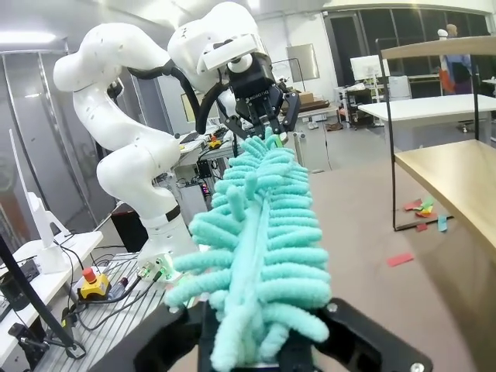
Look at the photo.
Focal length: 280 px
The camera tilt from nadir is 69°.
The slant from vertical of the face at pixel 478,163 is 89°.
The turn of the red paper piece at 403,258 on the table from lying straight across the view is 1°.
